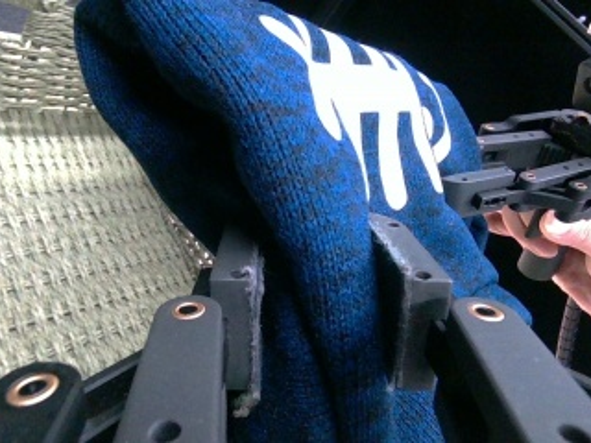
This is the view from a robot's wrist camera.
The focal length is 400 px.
Q1. Using depth, how far is point <281, 250> from point <477, 32>? In inches, please.
A1. 55.9 in

Q2. How much distance separates the camera from point <477, 32>? In inches, please.
A2. 49.2 in

Q3. Tell me the distance from the viewpoint to point <196, 360>. In inches, please.
A3. 2.3 in

